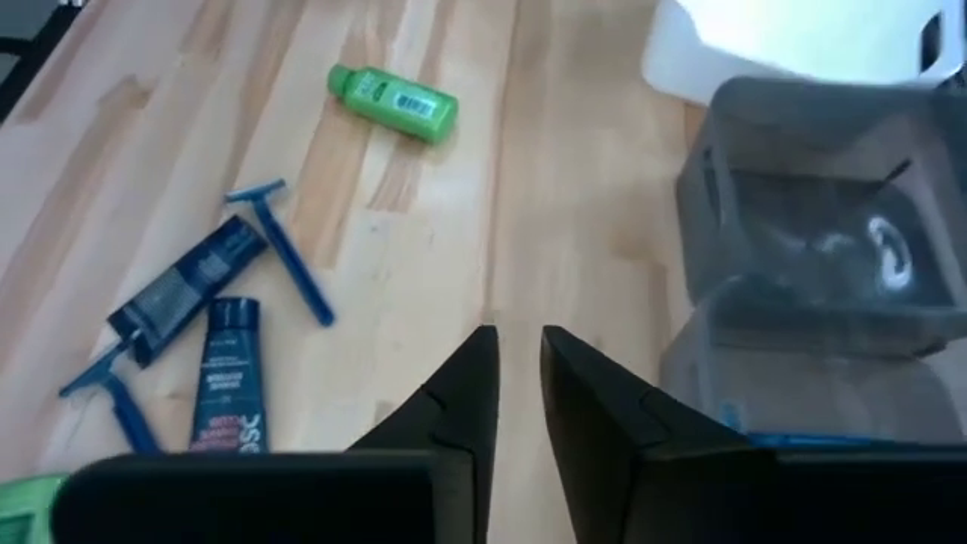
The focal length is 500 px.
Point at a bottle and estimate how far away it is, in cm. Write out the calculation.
Position in the image: (395, 98)
Edges: (328, 78), (454, 124)
Apparent size = sqrt((454 - 328)^2 + (124 - 78)^2) = 134 px
Physical size: about 10.4 cm
Distance = focal length * physical size / apparent size = 500 * 10.4 / 134 = 38.8 cm
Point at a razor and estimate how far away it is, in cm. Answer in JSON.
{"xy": [280, 242], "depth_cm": 31.9}
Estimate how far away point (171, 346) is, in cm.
29.7
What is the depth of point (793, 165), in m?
0.361
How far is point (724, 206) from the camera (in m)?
0.264
